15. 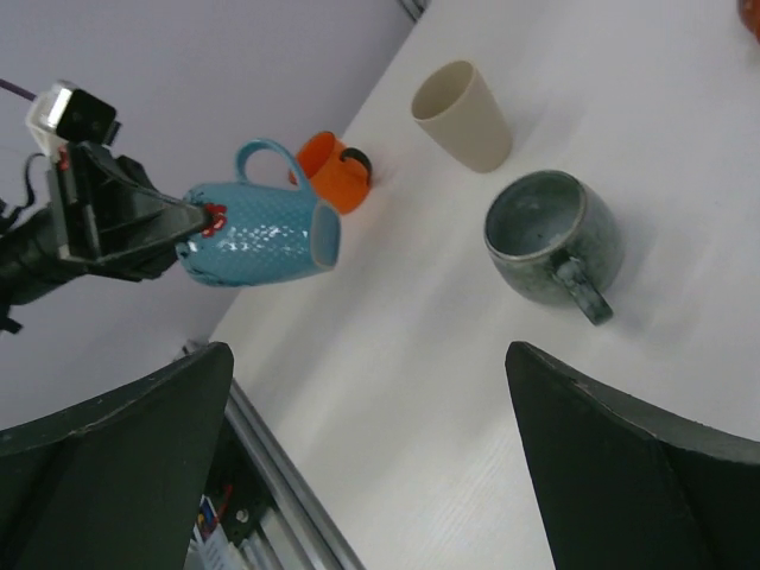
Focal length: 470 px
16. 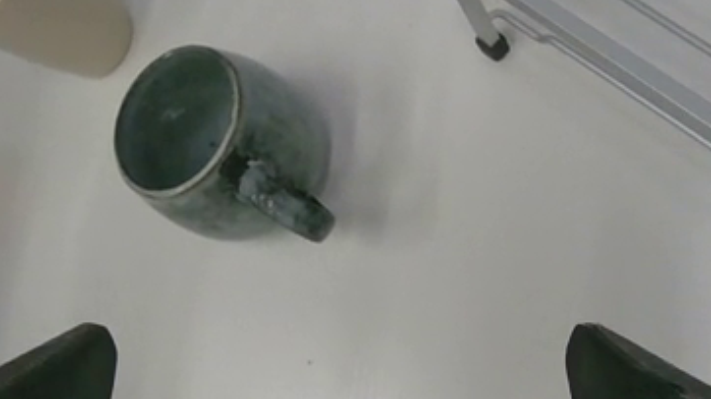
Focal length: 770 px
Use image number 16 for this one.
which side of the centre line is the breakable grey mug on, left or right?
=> left
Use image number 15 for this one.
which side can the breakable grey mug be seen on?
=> right
